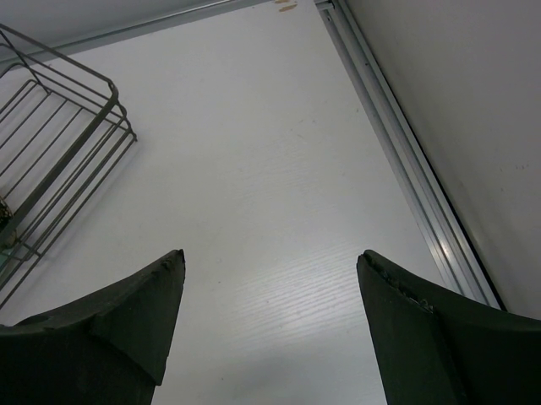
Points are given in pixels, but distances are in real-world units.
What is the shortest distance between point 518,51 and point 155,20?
0.52 m

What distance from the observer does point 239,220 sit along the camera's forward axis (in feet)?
1.37

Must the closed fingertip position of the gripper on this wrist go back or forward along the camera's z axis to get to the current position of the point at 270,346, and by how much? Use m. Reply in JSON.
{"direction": "forward", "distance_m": 0.218}

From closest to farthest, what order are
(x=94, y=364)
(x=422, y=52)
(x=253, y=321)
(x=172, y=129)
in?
(x=94, y=364), (x=253, y=321), (x=422, y=52), (x=172, y=129)

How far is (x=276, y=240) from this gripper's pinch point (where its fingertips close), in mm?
259

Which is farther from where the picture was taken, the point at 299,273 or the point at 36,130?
the point at 36,130

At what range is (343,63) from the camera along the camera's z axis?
49.5 centimetres

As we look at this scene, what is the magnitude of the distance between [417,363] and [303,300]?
301mm

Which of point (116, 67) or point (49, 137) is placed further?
point (116, 67)

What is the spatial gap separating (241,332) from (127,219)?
0.670 feet

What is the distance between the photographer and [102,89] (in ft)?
1.63

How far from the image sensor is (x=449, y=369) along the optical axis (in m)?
0.07

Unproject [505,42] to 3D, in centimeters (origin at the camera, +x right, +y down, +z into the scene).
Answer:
(21.0, -14.8, 29.9)

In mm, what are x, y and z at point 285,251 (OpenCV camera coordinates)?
(13, 57, 402)

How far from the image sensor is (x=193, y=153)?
454 mm

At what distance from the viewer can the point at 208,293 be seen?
39.0cm

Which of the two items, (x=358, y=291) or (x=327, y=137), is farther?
(x=327, y=137)

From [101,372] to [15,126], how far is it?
0.55 metres

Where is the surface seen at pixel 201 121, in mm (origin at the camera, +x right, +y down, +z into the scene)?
(-103, -119, 471)

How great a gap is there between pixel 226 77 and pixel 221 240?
0.821 ft

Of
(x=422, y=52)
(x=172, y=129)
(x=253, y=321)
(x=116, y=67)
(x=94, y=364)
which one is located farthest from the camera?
(x=116, y=67)

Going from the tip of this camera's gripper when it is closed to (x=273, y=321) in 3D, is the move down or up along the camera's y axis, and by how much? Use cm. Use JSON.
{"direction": "down", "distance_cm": 10.9}

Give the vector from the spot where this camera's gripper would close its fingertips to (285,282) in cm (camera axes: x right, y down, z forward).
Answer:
(1.4, 6.8, 24.1)

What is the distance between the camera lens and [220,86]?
489 mm

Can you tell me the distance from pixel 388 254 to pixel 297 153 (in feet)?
0.57

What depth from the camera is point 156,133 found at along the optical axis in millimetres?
468

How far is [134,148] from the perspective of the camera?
1.515 ft
